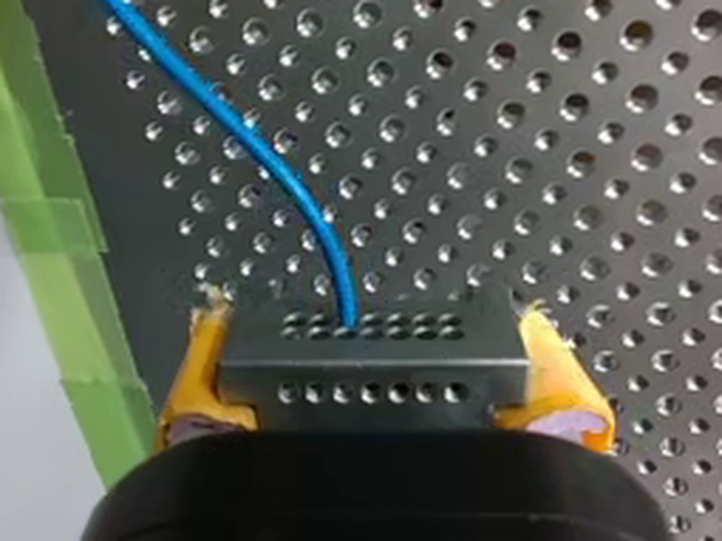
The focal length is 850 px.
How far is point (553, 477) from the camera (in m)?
0.079
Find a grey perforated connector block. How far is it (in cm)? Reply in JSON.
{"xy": [409, 372], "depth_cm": 11.0}
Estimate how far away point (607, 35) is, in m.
0.259
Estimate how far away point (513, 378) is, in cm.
11.1
